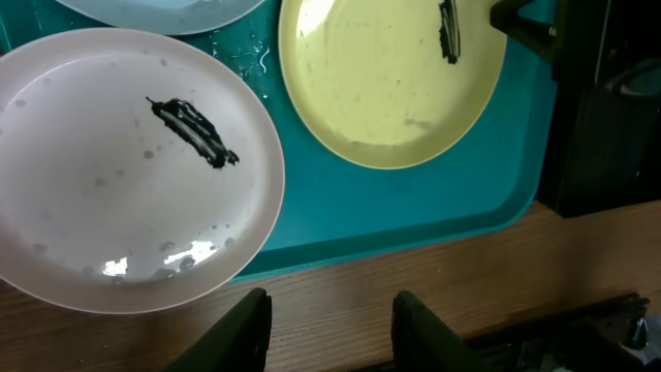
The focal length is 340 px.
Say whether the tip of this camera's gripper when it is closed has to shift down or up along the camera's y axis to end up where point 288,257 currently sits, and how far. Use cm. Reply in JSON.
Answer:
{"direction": "down", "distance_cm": 2.7}

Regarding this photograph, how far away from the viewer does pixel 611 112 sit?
359 millimetres

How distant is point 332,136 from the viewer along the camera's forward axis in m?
0.267

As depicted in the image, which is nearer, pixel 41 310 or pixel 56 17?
pixel 56 17

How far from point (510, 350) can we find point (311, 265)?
1.038 ft

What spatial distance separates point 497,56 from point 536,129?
9.1 centimetres

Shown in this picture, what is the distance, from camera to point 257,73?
239mm

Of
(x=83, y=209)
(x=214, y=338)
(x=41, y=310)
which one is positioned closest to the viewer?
(x=214, y=338)

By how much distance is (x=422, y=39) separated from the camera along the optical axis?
0.267 metres

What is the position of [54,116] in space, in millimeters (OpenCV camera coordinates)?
(-163, -41, 195)

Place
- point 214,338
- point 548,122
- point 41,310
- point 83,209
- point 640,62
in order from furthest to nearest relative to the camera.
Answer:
point 548,122, point 41,310, point 83,209, point 640,62, point 214,338

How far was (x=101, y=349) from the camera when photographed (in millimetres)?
270

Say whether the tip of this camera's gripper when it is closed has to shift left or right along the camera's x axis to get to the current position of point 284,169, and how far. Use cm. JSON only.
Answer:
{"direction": "left", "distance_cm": 3.4}

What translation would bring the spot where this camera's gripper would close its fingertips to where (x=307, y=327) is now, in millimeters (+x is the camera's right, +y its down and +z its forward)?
(-23, 104, 234)

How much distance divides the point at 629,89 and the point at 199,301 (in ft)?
1.507

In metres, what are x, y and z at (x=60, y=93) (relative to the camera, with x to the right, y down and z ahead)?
(-0.156, -0.054, 0.191)

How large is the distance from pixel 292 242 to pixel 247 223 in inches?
1.92

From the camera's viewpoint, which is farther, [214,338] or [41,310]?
[41,310]

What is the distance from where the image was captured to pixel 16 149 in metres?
0.190

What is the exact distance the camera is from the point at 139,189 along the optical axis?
22.9 cm

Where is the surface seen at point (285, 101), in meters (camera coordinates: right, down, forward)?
(-0.035, -0.064, 0.252)

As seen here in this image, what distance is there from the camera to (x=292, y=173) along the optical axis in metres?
0.271

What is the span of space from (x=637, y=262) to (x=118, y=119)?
2.167 feet

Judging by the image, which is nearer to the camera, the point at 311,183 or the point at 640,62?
the point at 640,62

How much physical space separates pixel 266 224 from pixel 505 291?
0.321 m

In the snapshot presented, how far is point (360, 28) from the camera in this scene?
24.9 centimetres

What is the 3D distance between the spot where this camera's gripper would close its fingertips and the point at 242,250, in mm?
176
